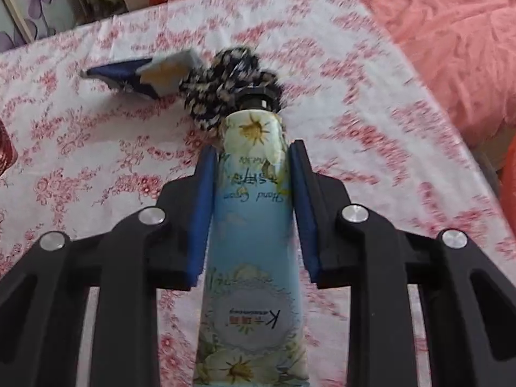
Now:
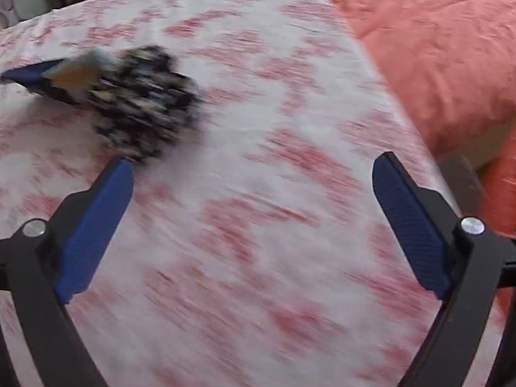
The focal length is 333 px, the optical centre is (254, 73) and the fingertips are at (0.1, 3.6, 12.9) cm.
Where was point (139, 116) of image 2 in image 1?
[237, 105]
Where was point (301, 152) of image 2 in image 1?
[363, 132]
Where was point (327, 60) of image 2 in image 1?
[375, 62]
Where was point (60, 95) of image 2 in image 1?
[147, 90]
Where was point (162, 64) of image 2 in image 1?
[251, 62]
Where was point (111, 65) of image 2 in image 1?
[198, 63]
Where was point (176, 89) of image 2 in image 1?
[267, 83]
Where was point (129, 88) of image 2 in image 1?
[229, 82]
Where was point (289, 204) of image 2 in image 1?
[358, 170]
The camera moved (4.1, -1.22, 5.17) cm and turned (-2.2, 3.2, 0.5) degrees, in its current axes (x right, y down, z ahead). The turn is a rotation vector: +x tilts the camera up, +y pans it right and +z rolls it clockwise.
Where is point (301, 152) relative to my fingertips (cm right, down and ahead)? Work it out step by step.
Same point in image 1: (363, 132)
Lens distortion: too large to triangulate
Depth ≈ 19.2 cm
Right of the camera ≈ 2.8 cm
Down from the camera ≈ 4.7 cm
Offset = (right, down, depth) − fingertips = (2.8, 4.7, 19.2) − (0.1, 3.6, 12.9) = (2.7, 1.1, 6.3) cm
Between the fingers? no
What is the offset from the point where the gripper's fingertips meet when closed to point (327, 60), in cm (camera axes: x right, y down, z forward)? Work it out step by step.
Same point in image 1: (375, 62)
Lens distortion: too large to triangulate
Depth ≈ 25.0 cm
Right of the camera = (x − centre x) × depth ÷ focal length = (327 − 254) × 25.0 ÷ 333 = 5.5 cm
Down from the camera = (y − centre y) × depth ÷ focal length = (60 − 73) × 25.0 ÷ 333 = -1.0 cm
Offset = (right, down, depth) − fingertips = (5.5, -1.0, 25.0) − (0.1, 3.6, 12.9) = (5.4, -4.6, 12.1) cm
Between the fingers? no
